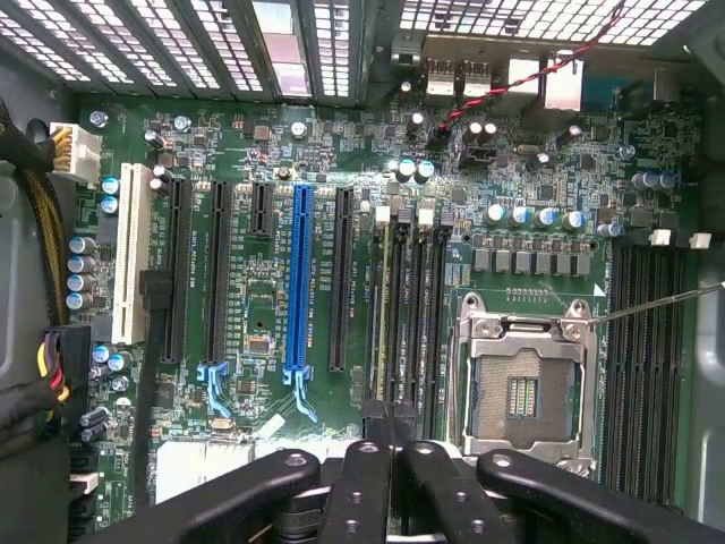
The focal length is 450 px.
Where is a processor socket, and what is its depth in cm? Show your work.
Position in the image: (521, 384)
Opposite edges: (453, 378), (592, 387)
Size in pixels = √((592 − 453)² + (387 − 378)²) = 139 px
True size ≈ 7.3 cm
Depth = focal length × true size / size in pixels = 450 × 7.3 / 139 = 23.6 cm
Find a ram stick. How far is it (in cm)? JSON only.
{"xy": [385, 317], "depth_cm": 22.6}
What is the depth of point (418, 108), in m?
0.229
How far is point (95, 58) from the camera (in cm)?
18.9
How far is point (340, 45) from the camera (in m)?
0.169
